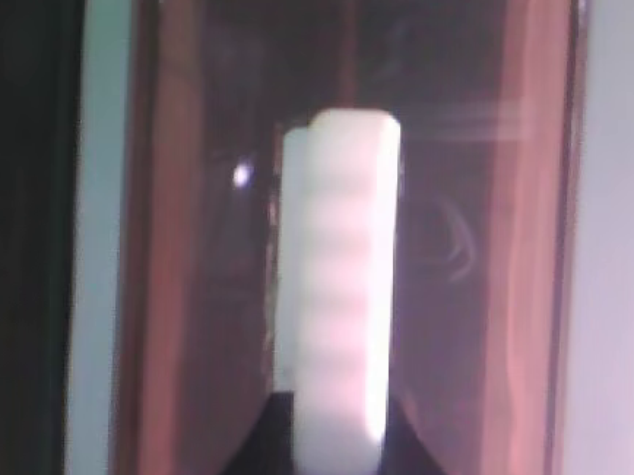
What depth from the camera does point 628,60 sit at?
123mm

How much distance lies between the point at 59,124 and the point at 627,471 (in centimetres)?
12.6

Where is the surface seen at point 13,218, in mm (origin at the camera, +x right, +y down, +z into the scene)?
(-62, -4, 149)

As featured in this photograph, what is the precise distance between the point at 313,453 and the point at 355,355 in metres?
0.01

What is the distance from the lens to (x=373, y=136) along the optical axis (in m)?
0.10

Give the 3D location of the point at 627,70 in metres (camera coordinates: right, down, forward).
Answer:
(0.054, -0.029, 0.123)

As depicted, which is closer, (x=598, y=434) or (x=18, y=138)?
(x=598, y=434)

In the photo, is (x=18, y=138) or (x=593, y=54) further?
(x=18, y=138)

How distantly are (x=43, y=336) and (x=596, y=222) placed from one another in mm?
111

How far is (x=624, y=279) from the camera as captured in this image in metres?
0.12

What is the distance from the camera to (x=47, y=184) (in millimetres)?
150

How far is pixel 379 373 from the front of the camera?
0.316ft

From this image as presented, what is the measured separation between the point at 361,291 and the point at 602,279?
51mm

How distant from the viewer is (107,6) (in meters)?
0.15

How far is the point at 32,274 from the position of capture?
150 millimetres

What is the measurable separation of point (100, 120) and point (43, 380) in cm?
5.5

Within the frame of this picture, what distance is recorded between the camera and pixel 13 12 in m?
0.15

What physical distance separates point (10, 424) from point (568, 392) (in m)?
0.11

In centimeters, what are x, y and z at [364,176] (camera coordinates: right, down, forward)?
(0.7, -0.9, 9.9)

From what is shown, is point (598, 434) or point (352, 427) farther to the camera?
point (598, 434)

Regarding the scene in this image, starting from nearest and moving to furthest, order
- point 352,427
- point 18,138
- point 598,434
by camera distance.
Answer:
point 352,427, point 598,434, point 18,138

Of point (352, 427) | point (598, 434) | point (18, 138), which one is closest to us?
point (352, 427)

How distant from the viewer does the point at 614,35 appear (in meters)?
0.12
